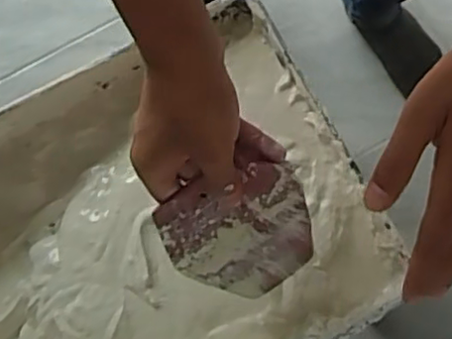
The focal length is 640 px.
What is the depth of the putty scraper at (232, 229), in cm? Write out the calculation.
Endpoints: (169, 258), (308, 213)
Actual size ≈ 10.0 cm
Size in pixels = √((308 − 169)² + (258 − 213)²) = 146 px
Depth = focal length × actual size / size in pixels = 640 × 10.0 / 146 = 43.8 cm
